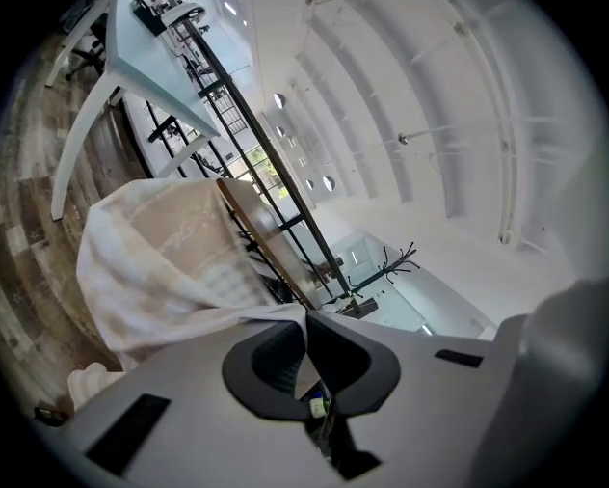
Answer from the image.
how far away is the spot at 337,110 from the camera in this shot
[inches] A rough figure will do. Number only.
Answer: 126
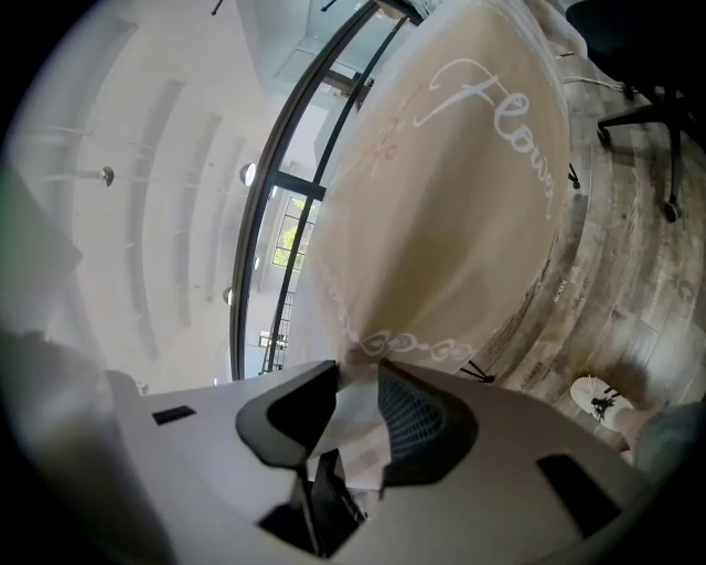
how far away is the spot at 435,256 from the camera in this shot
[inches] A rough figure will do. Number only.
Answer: 3
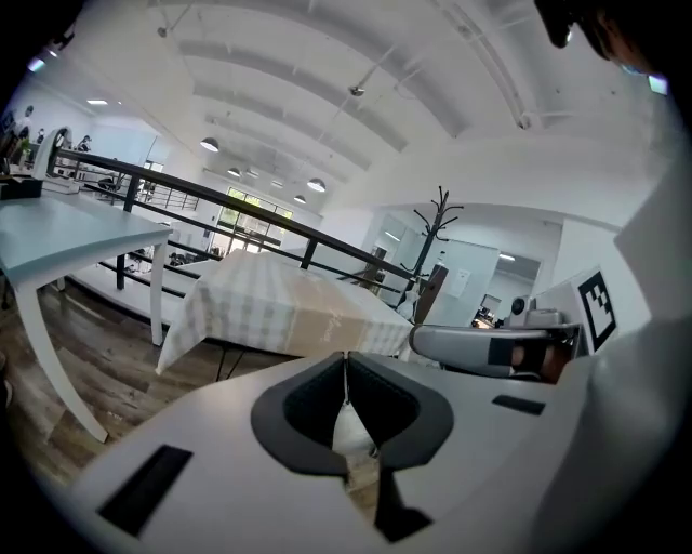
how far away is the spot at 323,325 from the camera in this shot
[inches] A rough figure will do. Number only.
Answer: 23
